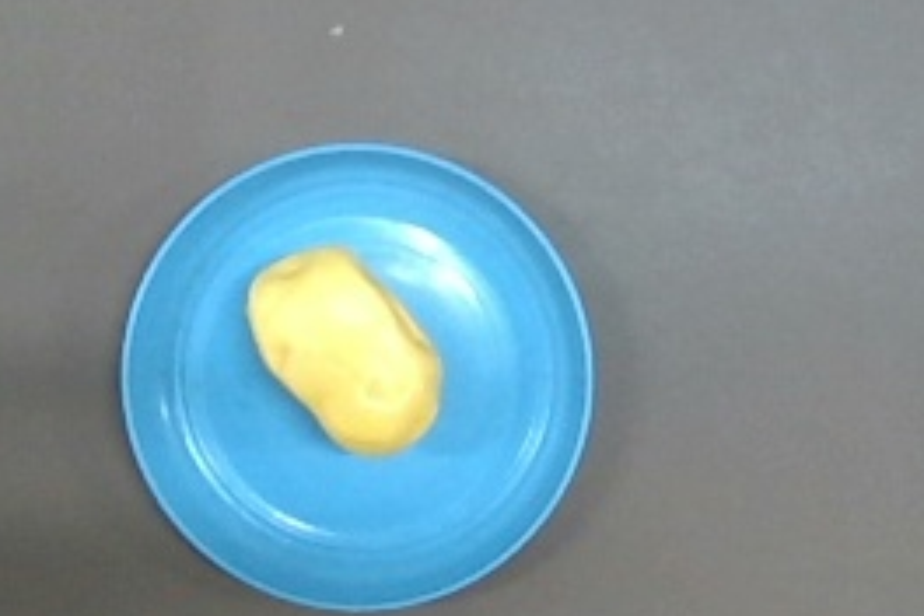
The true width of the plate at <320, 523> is 19.7 centimetres.
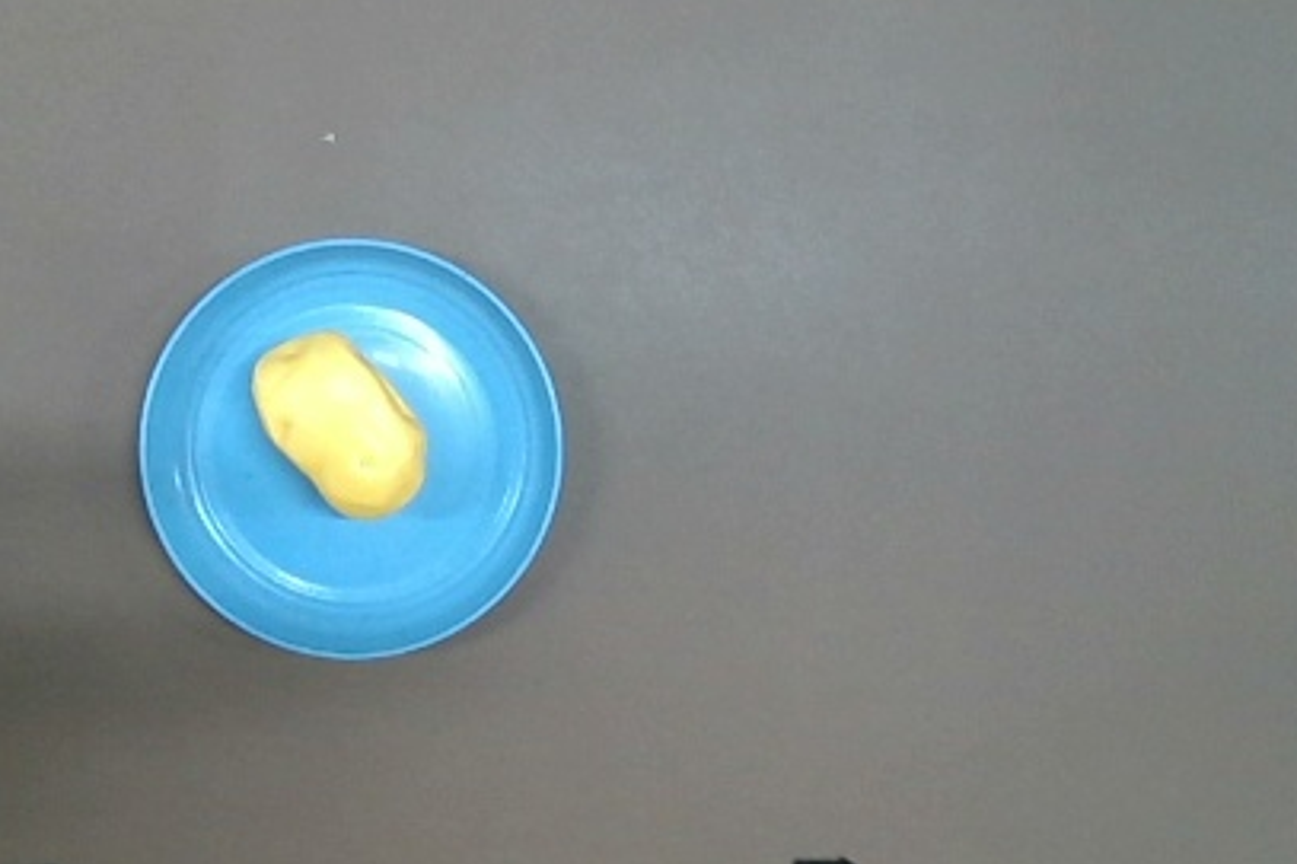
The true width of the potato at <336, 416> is 5.4 centimetres.
